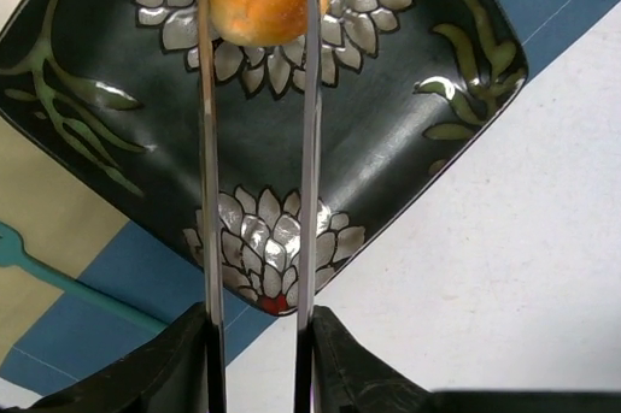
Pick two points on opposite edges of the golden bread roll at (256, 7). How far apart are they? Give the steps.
True span ≈ 3.7 cm
Edges: (210, 7), (305, 7)
Span in the image = 305 - 210 = 95 px
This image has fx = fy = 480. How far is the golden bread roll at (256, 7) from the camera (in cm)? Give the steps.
Distance from the camera = focal length * true span / span in the image = 480 * 3.7 / 95 = 18.7 cm
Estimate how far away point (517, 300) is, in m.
0.34
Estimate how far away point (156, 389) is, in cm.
8.3
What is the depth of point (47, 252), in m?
0.25
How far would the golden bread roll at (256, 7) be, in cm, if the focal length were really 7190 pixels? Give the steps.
Distance from the camera = focal length * true span / span in the image = 7190 * 3.7 / 95 = 280.0 cm
